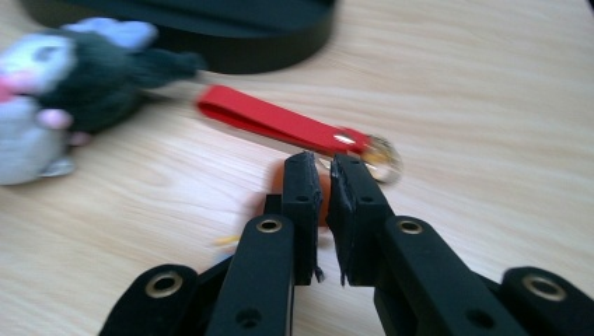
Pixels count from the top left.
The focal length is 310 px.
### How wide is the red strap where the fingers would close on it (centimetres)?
1.9

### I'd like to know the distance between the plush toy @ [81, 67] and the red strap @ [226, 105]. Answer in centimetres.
7.3

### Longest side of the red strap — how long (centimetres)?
10.3

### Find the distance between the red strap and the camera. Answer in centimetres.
18.2

